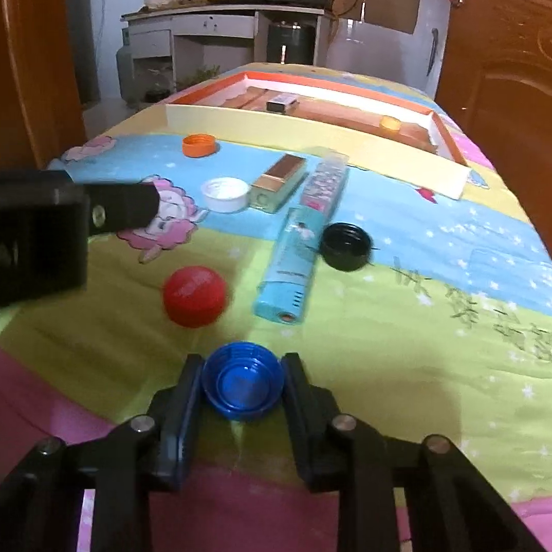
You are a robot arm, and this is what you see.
If the robot picked up the orange cap at [195, 144] and set it down at the blue cap at [243, 381], would the object move farther from the camera or closer to the camera?
a) closer
b) farther
Answer: a
Is the blue cap at [243, 381] thinner than 40 mm in width?
a) Yes
b) No
Answer: a
For the orange cap at [195, 144] to reach the blue cap at [243, 381], which vertical direction in the image does it need to move?
a) down
b) up
Answer: a
